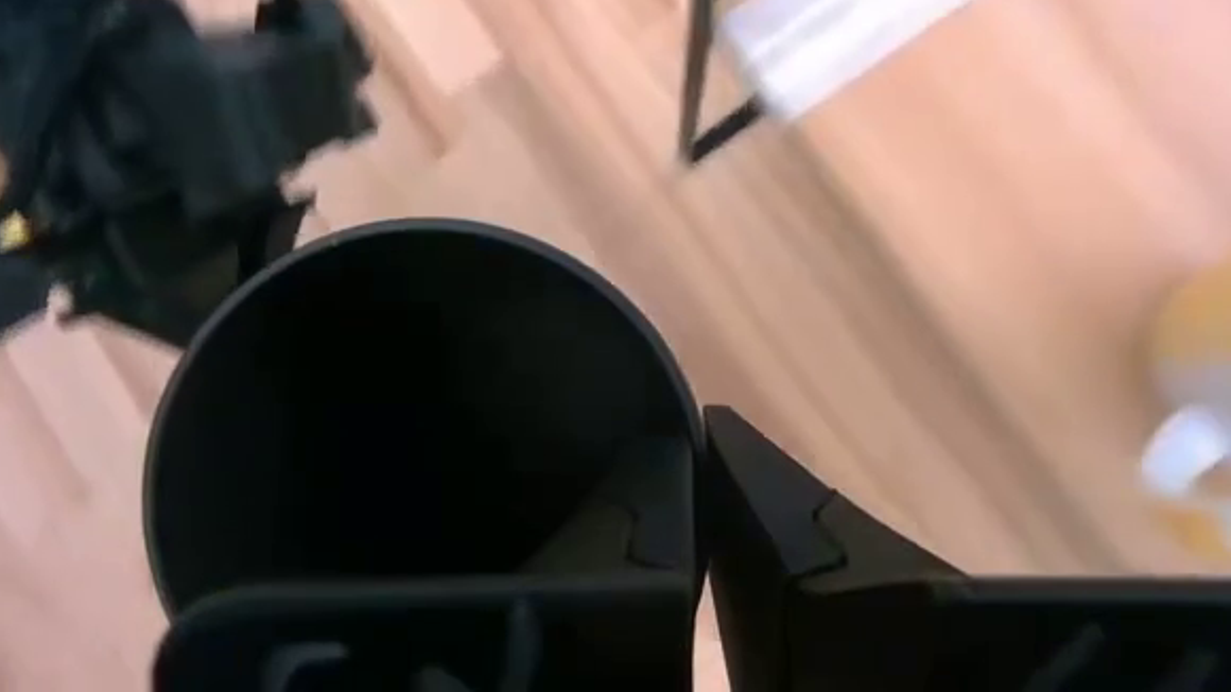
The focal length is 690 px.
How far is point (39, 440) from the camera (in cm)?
37.1
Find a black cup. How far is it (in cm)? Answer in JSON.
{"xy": [421, 385], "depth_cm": 14.0}
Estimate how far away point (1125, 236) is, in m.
0.365
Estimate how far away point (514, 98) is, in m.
0.384
